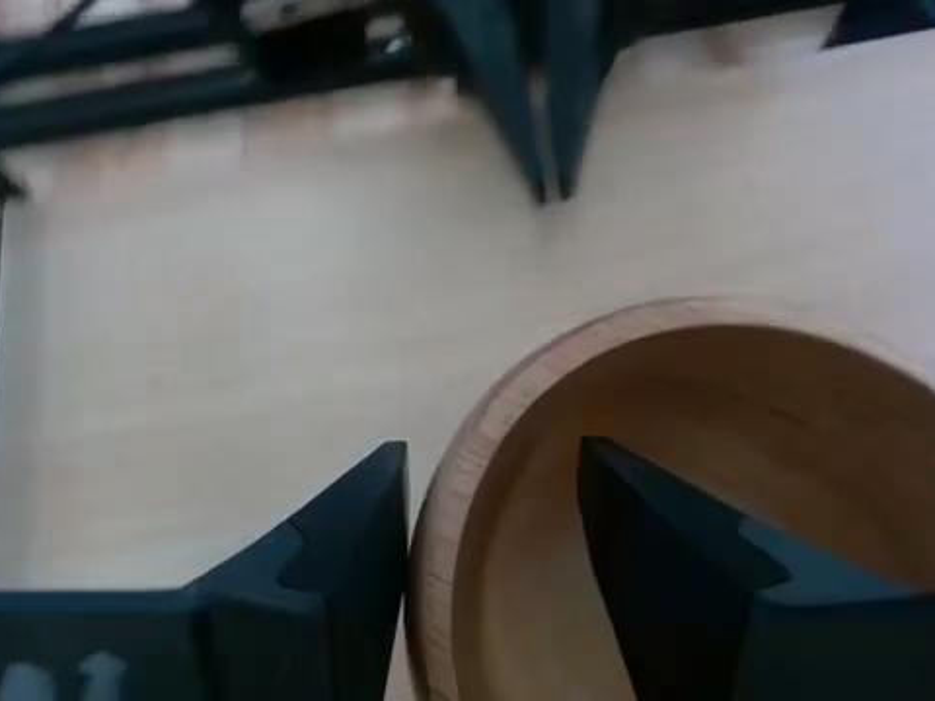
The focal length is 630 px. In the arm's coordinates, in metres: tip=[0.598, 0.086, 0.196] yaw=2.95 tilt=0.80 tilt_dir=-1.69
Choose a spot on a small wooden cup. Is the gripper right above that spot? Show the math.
Small wooden cup: pixel (897, 464)
Spot straight below the gripper: (491, 467)
Gap right in the picture ≈ 0.071 m
Gap up in the picture ≈ 0.001 m
Picture right, in the arm's axes = (cos(yaw), sin(yaw)) = (cos(2.95), sin(2.95)) = (-0.982, 0.190)
Picture up, in the arm's axes = (-sin(yaw), cos(yaw)) = (-0.190, -0.982)
Move = gap right × picture right + gap up × picture up = 0.071 × (-0.982, 0.190) + 0.001 × (-0.190, -0.982) = (-0.070, 0.013) m
New position = tip + move = (0.598, 0.086) + (-0.070, 0.013) = (0.528, 0.099) m
Distance to move = √((-0.070)² + 0.013²) = 0.071 m
Lined up (within 0.02 m)? 0.071 ≥ 0.02, so no
